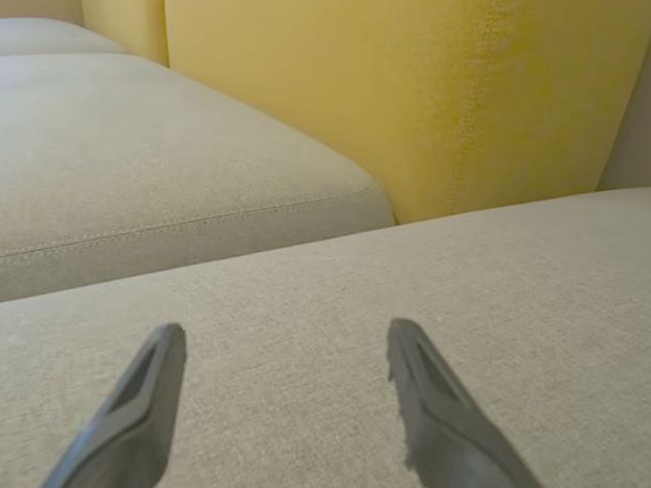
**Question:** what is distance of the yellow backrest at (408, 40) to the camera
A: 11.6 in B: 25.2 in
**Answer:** B: 25.2 in

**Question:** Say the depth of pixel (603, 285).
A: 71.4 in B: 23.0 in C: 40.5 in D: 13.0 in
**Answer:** D: 13.0 in

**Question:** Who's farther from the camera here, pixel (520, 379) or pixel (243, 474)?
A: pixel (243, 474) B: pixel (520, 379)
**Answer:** B: pixel (520, 379)

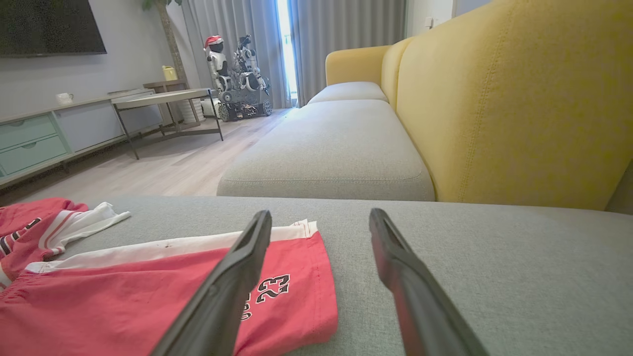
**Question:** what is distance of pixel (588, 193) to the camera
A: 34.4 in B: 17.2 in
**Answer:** B: 17.2 in

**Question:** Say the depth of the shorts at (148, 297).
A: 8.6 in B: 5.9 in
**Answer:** A: 8.6 in

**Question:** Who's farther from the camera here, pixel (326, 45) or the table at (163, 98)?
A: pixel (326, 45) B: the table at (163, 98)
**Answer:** A: pixel (326, 45)

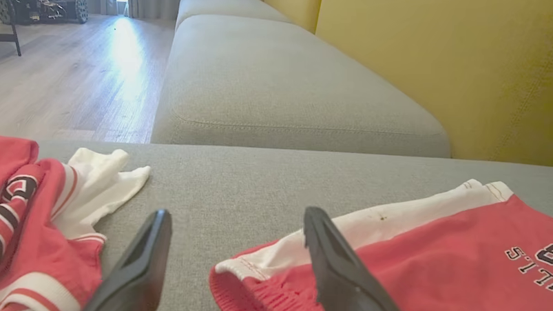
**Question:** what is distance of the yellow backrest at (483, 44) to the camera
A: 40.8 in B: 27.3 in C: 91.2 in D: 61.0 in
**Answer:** B: 27.3 in

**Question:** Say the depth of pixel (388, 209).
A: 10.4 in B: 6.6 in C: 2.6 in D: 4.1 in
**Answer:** A: 10.4 in

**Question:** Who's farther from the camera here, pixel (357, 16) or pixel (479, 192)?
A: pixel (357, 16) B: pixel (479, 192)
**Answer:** A: pixel (357, 16)

